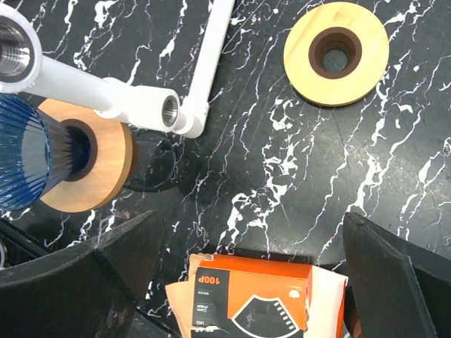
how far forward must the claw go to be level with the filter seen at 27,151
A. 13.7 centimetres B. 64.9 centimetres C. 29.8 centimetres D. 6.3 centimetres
A
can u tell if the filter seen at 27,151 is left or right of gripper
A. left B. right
A
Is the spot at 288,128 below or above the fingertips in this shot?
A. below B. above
B
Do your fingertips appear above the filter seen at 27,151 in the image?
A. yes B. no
B
